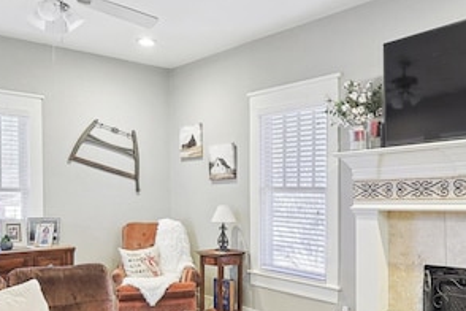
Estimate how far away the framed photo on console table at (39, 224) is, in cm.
478.1
